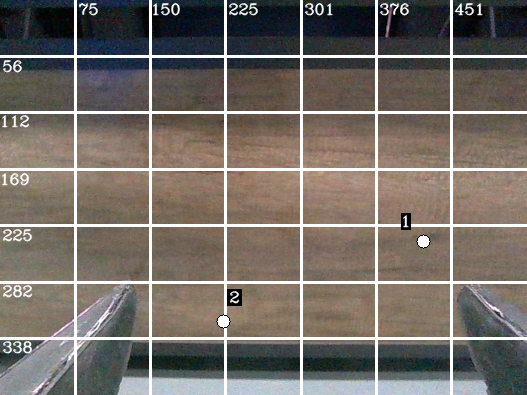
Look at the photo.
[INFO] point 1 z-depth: 46.2 centimetres
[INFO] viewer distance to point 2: 54.7 centimetres
